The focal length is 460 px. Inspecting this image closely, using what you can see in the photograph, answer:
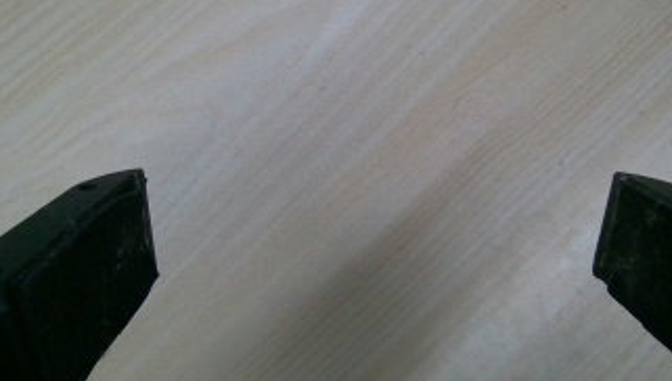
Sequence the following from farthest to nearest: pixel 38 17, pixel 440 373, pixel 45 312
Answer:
pixel 38 17 → pixel 440 373 → pixel 45 312

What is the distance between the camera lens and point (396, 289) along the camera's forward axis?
0.503 ft

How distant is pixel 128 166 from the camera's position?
0.533 ft

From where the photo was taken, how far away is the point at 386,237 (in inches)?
6.14

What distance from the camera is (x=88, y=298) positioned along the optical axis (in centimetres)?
7.2

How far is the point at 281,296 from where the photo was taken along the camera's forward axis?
0.506ft

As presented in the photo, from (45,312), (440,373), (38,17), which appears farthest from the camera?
(38,17)

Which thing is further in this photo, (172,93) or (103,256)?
(172,93)

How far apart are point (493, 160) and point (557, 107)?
1.21 inches

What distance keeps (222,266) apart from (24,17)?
12.2 cm

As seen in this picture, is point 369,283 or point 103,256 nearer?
point 103,256

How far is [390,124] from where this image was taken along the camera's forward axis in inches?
6.36

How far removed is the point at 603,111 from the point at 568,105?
13 millimetres

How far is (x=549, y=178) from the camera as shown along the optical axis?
0.157m

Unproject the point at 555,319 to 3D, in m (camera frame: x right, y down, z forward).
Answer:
(0.074, 0.043, 0.150)

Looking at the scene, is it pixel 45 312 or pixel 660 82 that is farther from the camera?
pixel 660 82

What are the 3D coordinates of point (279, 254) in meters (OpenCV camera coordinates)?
(-0.019, 0.022, 0.156)

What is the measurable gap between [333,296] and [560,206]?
8.4cm

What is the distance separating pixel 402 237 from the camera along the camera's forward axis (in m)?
0.156

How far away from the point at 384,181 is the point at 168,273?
3.17 inches

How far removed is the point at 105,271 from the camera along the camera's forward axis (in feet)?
0.248

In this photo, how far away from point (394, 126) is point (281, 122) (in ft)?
0.132

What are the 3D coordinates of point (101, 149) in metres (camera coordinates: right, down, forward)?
(-0.084, -0.015, 0.164)
